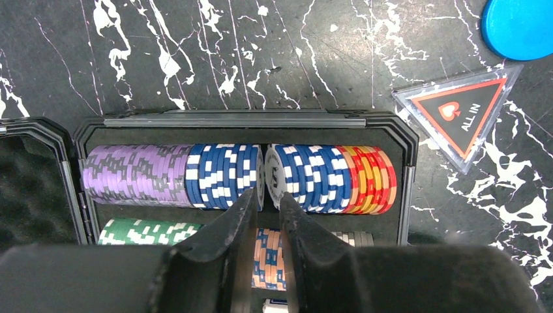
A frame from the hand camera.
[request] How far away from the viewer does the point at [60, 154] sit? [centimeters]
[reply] 18.1 centimeters
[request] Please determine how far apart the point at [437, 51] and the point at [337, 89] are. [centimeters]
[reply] 6.6 centimeters
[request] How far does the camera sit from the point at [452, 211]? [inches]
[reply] 7.9 inches
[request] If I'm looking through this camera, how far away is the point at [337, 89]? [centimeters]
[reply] 19.4 centimeters
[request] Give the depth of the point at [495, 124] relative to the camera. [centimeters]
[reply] 18.2 centimeters
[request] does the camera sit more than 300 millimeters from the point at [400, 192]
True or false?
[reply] false
